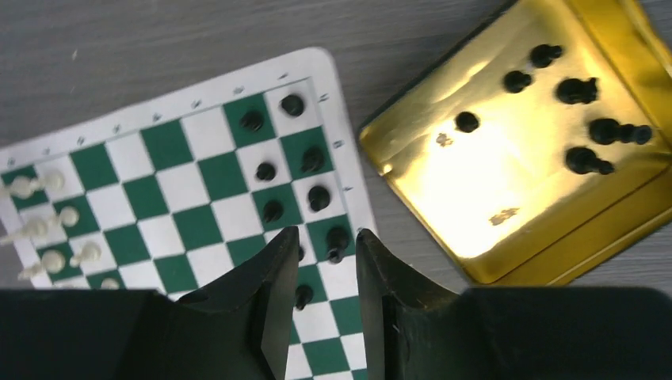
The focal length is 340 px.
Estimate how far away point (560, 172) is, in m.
0.26
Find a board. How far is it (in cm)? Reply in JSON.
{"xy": [157, 162], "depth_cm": 28.9}
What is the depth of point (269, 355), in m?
0.08
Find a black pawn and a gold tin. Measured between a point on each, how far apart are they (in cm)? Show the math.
Black pawn: at (318, 194), depth ≈ 27.8 cm
Gold tin: at (528, 221), depth ≈ 26.9 cm
Difference in the image plane ≈ 16.7 cm
Depth difference = 27.8 − 26.9 = 0.9 cm
Distance = √(difference in the image plane² + depth difference²) = √(16.7² + 0.9²) = 16.7 cm
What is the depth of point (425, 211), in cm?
27.5
